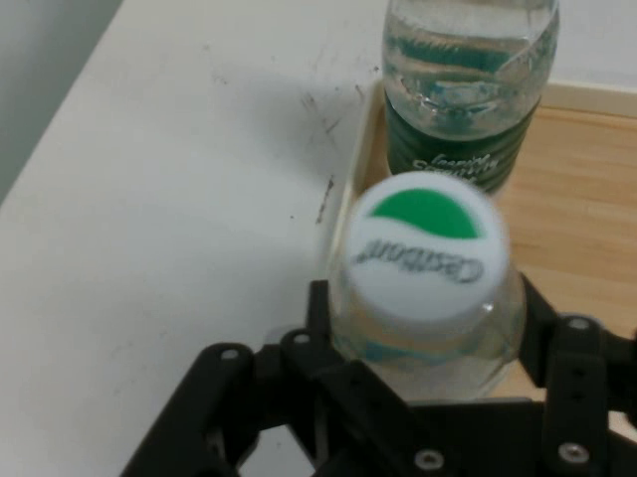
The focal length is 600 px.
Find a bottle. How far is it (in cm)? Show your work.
Location: (468, 64)
Edge pixels: (386, 96), (539, 96)
Apparent size = 539 - 386 = 153 px
Physical size ~ 5.4 cm
Distance from the camera = focal length * physical size / apparent size = 600 * 5.4 / 153 = 21.2 cm
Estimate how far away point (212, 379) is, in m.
0.127
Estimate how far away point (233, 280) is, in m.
0.316
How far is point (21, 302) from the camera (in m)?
0.326
